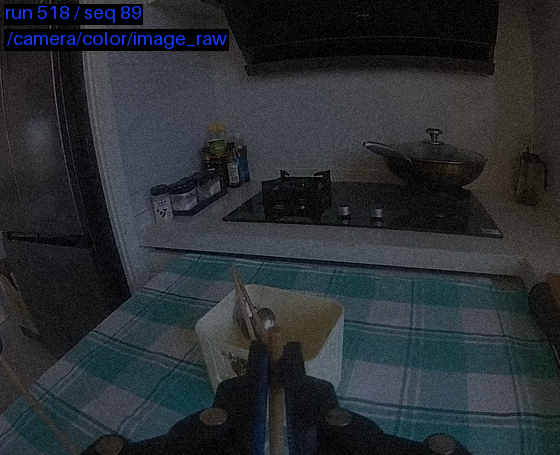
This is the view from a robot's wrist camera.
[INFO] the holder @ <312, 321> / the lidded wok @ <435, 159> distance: 22.6 inches.
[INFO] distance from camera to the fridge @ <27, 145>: 36.6 inches.
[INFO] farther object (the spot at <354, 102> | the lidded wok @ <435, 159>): The spot at <354, 102>.
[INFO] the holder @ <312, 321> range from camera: 17.0 inches.
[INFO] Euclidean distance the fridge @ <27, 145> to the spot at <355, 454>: 51.6 inches.
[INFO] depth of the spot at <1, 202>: 45.3 inches.
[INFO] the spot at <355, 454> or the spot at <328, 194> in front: The spot at <355, 454>.
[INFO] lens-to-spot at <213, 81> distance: 51.0 inches.
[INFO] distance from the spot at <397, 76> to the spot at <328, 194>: 20.3 inches.
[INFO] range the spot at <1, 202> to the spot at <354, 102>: 61.8 inches.
